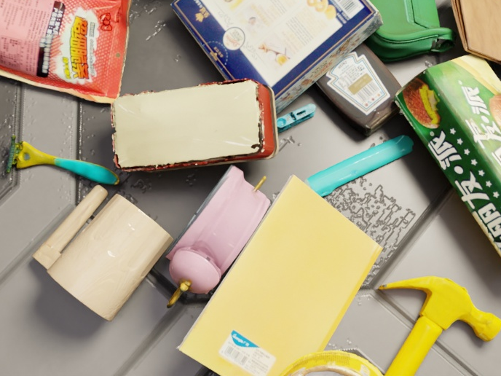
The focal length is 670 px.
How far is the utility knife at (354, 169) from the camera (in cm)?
77.9
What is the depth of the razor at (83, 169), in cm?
75.0
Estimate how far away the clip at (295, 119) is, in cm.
78.9
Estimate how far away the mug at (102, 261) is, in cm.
70.7
